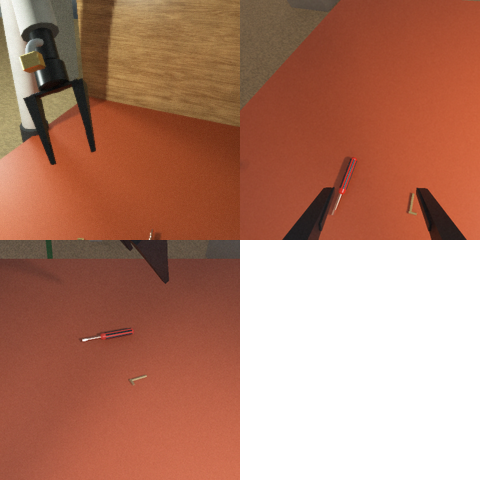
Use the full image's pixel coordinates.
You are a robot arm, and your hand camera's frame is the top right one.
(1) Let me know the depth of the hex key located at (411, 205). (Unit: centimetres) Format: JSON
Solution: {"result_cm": 31}
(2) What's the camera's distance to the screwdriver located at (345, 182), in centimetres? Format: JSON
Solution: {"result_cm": 37}
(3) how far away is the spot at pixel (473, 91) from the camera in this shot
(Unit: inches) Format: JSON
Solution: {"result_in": 15}
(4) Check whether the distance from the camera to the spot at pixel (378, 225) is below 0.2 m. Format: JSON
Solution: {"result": false}
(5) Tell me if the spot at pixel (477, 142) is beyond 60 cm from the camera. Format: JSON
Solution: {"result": false}
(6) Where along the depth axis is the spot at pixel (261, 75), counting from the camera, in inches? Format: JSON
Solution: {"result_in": 76}
